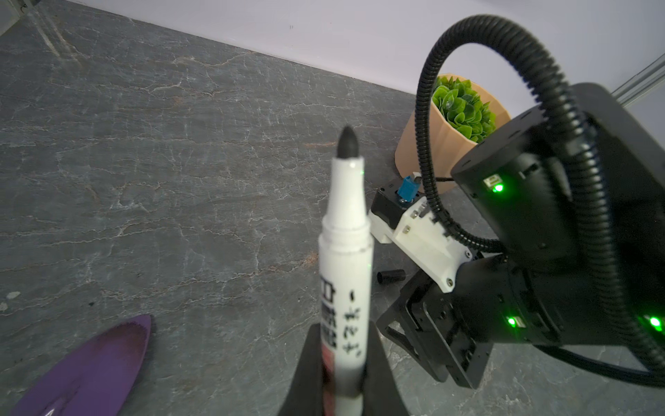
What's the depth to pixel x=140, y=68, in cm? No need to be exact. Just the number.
34
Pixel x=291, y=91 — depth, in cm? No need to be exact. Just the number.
41
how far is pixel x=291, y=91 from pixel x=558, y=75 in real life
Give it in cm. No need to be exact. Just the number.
39
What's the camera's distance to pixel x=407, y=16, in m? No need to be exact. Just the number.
0.42
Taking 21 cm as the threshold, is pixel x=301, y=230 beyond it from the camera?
Yep.
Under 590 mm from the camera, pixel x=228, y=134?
Yep.
